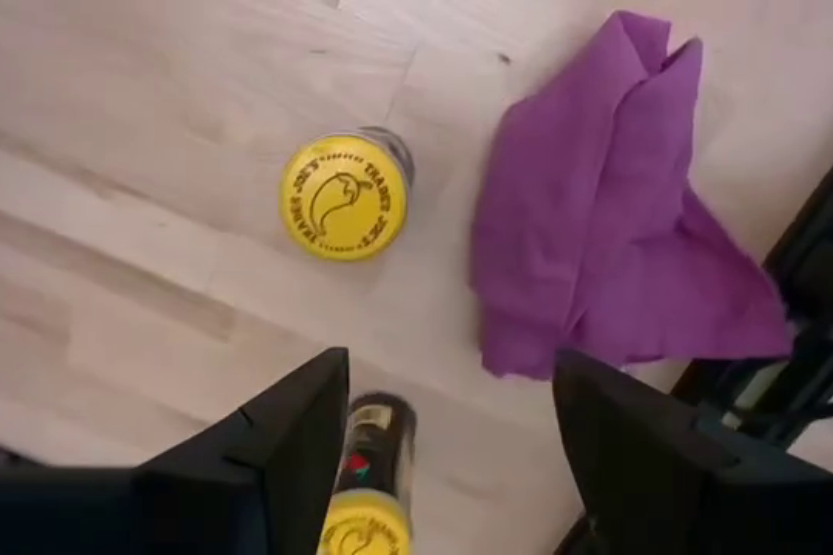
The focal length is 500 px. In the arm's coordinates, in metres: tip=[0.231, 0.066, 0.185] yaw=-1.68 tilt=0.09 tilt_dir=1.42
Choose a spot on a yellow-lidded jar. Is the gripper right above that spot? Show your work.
Yellow-lidded jar: pixel (350, 171)
Spot straight below the gripper: (453, 194)
Error right in the picture ≈ -0.038 m
Error up in the picture ≈ 0.029 m
Picture right, in the arm's axes = (cos(yaw), sin(yaw)) = (cos(-1.68), sin(-1.68)) = (-0.109, -0.994)
Picture up, in the arm's axes = (-sin(yaw), cos(yaw)) = (0.994, -0.109)
Move = error right · picture right + error up · picture up = -0.038 · (-0.109, -0.994) + 0.029 · (0.994, -0.109) = (0.033, 0.035) m
Goal = tip + move = (0.231, 0.066) + (0.033, 0.035) = (0.264, 0.101) m
Distance to move = √(0.033² + 0.035²) = 0.048 m
Lined up (within 0.02 m)? 0.048 ≥ 0.02, so no
